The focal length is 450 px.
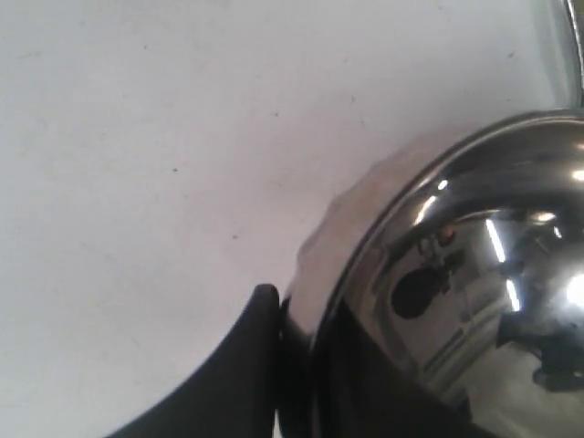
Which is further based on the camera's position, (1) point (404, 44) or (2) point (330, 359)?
(1) point (404, 44)

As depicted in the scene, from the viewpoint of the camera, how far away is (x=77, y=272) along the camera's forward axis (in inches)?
5.05

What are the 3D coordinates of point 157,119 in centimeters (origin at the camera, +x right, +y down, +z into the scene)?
(-3.9, -2.3, 13.2)

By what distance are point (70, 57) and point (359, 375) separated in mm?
108

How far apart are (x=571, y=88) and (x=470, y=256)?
0.335 feet

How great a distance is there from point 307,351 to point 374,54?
10.7 centimetres

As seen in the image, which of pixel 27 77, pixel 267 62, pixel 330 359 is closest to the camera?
pixel 330 359

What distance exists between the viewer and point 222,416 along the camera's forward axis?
63 mm

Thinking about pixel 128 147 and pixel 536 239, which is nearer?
pixel 128 147

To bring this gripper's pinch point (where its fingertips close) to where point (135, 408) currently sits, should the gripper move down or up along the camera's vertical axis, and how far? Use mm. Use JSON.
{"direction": "down", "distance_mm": 32}

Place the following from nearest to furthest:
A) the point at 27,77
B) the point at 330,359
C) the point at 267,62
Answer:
the point at 330,359 < the point at 27,77 < the point at 267,62

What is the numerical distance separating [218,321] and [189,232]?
0.031 metres

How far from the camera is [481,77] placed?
0.176m

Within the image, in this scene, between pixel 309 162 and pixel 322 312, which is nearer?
pixel 322 312

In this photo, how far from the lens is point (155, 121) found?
5.20 inches

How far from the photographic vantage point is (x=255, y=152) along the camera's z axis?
0.474 feet

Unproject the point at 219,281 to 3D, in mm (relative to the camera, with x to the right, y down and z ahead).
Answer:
(-23, 27, 144)

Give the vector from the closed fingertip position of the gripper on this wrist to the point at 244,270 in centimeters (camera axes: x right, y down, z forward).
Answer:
(-1.7, -0.8, 2.8)

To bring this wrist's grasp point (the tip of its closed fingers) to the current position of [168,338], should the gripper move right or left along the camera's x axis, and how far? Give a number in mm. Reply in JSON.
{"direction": "left", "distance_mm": 39}

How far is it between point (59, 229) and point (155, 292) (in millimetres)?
33

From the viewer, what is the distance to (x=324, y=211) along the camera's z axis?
15.6 cm

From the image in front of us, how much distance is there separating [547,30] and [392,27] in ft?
0.251

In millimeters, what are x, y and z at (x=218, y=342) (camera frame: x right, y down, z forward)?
(-23, 47, 146)

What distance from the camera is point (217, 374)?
7.6 centimetres

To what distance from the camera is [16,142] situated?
0.119 m

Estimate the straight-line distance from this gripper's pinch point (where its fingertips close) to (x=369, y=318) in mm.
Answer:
28

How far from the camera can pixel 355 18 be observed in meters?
0.153
